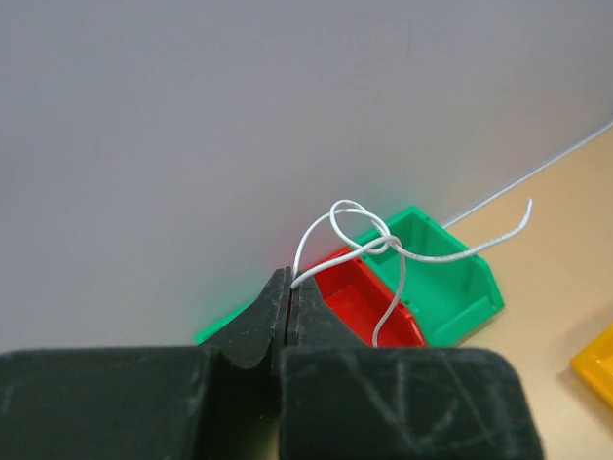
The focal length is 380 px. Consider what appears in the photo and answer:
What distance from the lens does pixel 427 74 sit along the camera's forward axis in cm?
42.0

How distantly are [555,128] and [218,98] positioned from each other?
57.6 cm

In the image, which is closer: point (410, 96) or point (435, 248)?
point (410, 96)

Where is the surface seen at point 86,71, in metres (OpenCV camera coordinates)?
(-0.151, -0.109, 0.262)

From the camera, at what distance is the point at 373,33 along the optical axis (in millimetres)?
355

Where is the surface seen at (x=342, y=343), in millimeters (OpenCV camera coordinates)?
(7, 23, 78)

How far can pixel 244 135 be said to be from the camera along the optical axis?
355 mm

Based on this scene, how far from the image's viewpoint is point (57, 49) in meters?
0.247

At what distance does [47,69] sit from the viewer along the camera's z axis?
0.250 meters

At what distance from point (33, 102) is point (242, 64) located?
151 mm

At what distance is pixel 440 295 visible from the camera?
54.1cm

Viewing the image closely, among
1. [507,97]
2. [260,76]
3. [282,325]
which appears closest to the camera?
[282,325]

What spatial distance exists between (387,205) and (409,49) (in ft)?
0.683

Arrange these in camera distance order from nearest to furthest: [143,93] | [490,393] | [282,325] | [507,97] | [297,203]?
1. [490,393]
2. [282,325]
3. [143,93]
4. [297,203]
5. [507,97]

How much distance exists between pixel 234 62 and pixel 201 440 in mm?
318

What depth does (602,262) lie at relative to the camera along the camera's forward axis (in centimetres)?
52.8

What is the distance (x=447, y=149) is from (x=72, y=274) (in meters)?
0.469

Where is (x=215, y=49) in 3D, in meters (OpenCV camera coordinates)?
(-0.070, -0.140, 0.296)

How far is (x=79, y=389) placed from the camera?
0.104 feet

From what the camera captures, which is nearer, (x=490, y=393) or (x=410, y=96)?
(x=490, y=393)

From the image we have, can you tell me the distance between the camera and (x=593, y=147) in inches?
26.72

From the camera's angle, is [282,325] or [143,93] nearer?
[282,325]

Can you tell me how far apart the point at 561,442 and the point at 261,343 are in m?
0.477
